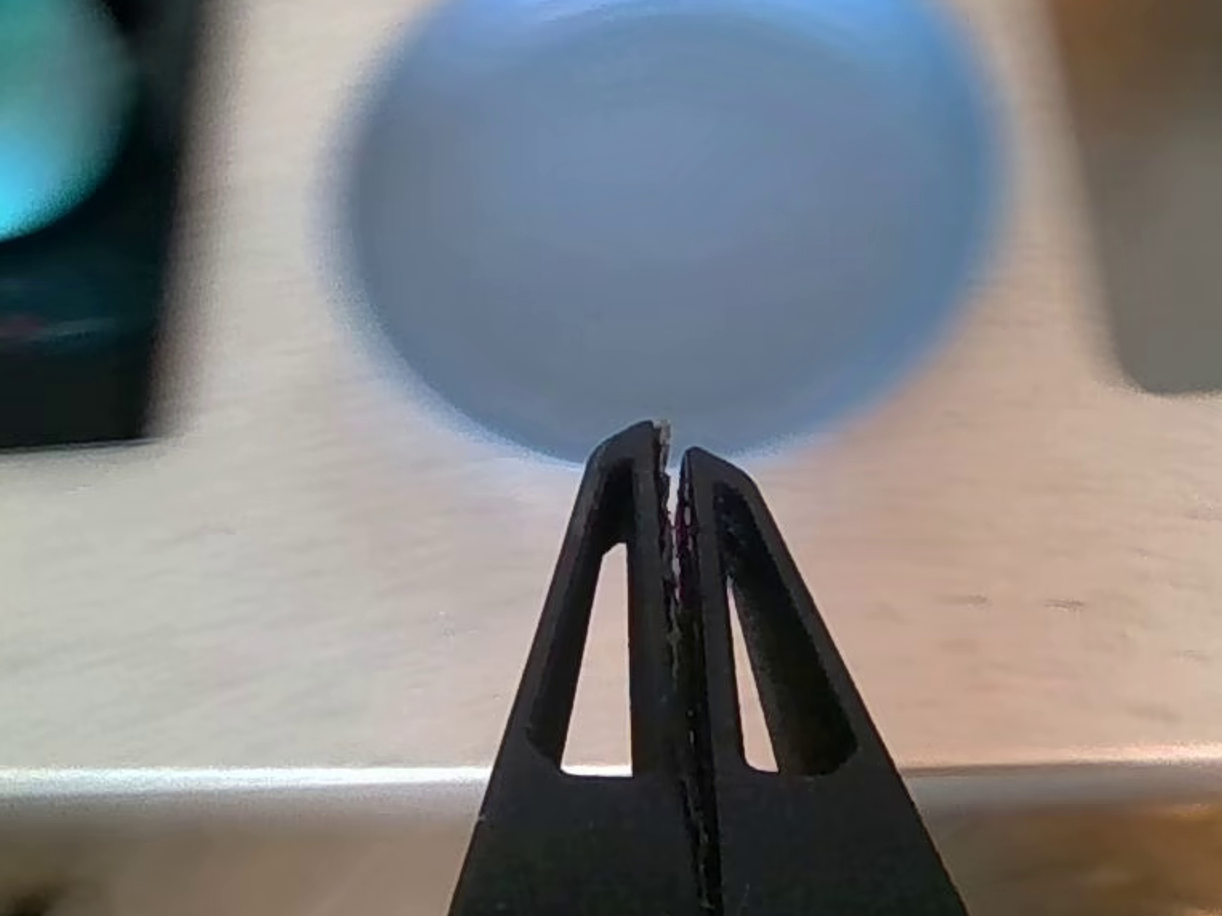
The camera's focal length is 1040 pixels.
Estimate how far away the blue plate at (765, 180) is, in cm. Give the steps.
Physical size ~ 19.0 cm
Opposite edges: (344, 202), (996, 168)
Size in pixels = sqrt((996 - 344)**2 + (202 - 168)**2) = 653 px
Distance from the camera = focal length * physical size / size in pixels = 1040 * 19.0 / 653 = 30.3 cm
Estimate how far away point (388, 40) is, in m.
0.355
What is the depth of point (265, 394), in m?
0.315
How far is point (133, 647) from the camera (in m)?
0.296
